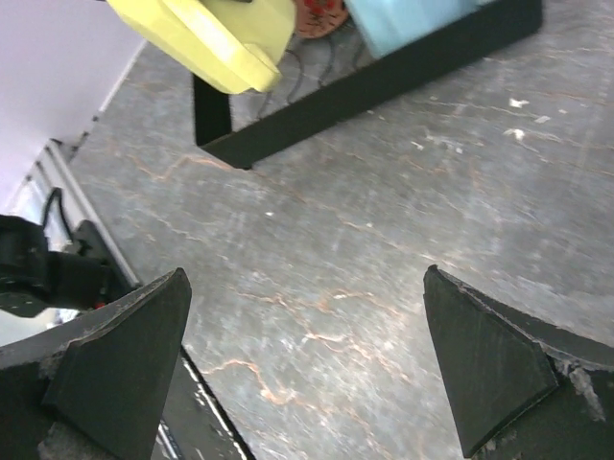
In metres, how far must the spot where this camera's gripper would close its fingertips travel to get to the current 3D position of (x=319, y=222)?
0.220

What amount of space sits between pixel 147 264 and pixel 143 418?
0.393 metres

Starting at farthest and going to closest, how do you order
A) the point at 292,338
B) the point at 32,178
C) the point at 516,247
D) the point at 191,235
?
the point at 32,178
the point at 191,235
the point at 292,338
the point at 516,247

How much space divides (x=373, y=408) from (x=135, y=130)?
456mm

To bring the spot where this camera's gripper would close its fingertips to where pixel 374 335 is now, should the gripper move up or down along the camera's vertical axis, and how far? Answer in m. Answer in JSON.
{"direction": "down", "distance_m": 0.064}

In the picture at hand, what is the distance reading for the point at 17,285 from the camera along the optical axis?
1.283 feet

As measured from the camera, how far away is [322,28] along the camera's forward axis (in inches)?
14.74

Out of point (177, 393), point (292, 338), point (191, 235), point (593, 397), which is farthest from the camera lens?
point (191, 235)

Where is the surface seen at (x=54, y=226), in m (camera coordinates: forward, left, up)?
(0.589, 0.360, 0.005)

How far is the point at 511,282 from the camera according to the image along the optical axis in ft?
0.909

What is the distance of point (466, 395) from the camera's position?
0.357 feet

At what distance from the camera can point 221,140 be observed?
349 mm

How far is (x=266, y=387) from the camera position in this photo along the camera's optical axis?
35.7 cm

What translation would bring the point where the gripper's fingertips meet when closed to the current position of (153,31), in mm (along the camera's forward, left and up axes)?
(85, 86, 130)

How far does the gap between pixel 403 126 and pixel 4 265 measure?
0.377m

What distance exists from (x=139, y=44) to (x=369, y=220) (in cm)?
47.4

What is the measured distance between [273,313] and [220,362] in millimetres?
75

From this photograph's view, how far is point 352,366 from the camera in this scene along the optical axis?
321 millimetres

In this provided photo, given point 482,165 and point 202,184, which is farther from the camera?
point 202,184

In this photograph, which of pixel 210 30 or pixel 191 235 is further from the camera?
pixel 191 235

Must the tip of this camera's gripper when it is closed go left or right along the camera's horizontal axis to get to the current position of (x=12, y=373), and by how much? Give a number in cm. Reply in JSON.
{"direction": "left", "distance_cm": 4.3}

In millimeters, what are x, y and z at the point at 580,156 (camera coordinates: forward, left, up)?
(273, -182, 49)

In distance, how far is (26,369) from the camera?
0.065 meters

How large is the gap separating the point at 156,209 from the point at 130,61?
261 millimetres

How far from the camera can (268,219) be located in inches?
15.72

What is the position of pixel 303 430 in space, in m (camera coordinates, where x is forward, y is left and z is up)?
(0.330, 0.003, -0.161)

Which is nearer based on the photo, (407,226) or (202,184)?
(407,226)
